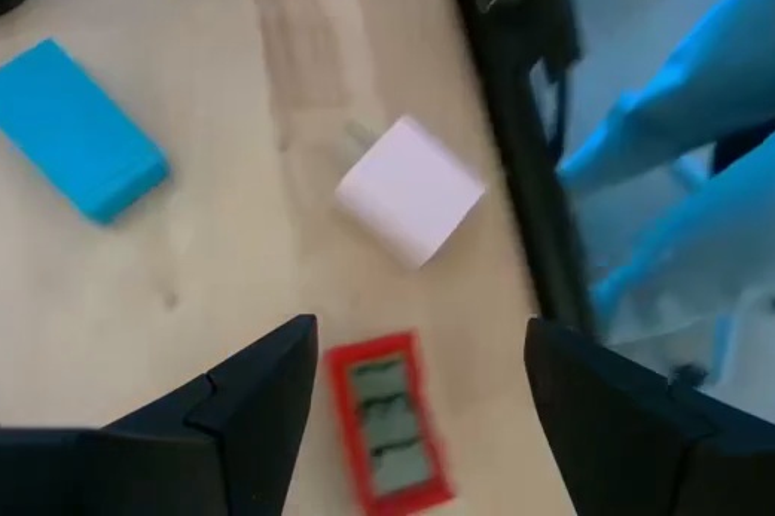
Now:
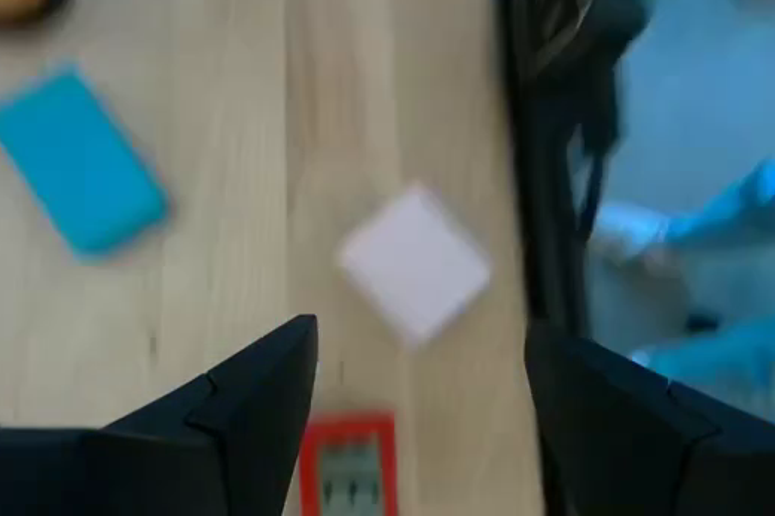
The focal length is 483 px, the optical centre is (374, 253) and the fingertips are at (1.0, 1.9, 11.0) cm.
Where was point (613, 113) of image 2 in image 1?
[569, 36]
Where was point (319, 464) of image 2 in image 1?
[352, 384]
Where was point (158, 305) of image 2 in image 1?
[171, 263]
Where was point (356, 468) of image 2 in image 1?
[388, 383]
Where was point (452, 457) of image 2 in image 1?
[472, 367]
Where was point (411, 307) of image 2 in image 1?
[413, 235]
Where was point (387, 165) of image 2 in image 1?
[371, 105]
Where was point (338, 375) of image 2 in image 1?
[354, 305]
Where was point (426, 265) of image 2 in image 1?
[423, 188]
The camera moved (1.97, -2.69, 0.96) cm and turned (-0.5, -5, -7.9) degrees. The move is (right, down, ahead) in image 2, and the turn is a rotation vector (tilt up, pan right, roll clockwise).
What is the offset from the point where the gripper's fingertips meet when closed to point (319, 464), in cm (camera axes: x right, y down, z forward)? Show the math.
Same point in image 1: (352, 384)
Lens distortion: small
With the camera's turn undone = (352, 384) rotated by (0.5, 5, 7.9) degrees = (377, 378)
Disparity in y = 378 − 464 = -86 px
Pixels from centre = 378 − 253 = 125 px
Depth = (focal length × move down − pixels from centre × move ahead) ÷ disparity = (483 × (-2.69) − 125 × 0.96) ÷ (-86) = (-1299.27 − 120) ÷ (-86) = -1419.27 ÷ (-86) = 16.5 cm
Right of the camera = (x − centre x) × depth ÷ focal length = (319 − 374) × 16.5 ÷ 483 = -1.9 cm
Down from the camera = (y − centre y) × depth ÷ focal length = (464 − 253) × 16.5 ÷ 483 = 7.2 cm
Offset = (right, down, depth) − fingertips = (-1.9, 7.2, 16.5) − (1.0, 1.9, 11.0) = (-2.9, 5.3, 5.5) cm
Between the fingers? no
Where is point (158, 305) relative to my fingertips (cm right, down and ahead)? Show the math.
Same point in image 1: (171, 263)
Lens distortion: small
With the camera's turn undone = (171, 263) rotated by (0.5, 5, 7.9) degrees = (220, 234)
Disparity in y = 234 − 305 = -71 px
Pixels from centre = 234 − 253 = -19 px
Depth = (focal length × move down − pixels from centre × move ahead) ÷ disparity = (483 × (-2.69) − (-19) × 0.96) ÷ (-71) = (-1299.27 − (-18.24)) ÷ (-71) = -1281.03 ÷ (-71) = 18.0 cm
Right of the camera = (x − centre x) × depth ÷ focal length = (158 − 374) × 18.0 ÷ 483 = -8.0 cm
Down from the camera = (y − centre y) × depth ÷ focal length = (305 − 253) × 18.0 ÷ 483 = 1.9 cm
Offset = (right, down, depth) − fingertips = (-8.0, 1.9, 18.0) − (1.0, 1.9, 11.0) = (-9.0, 0.0, 7.0) cm
Between the fingers? no
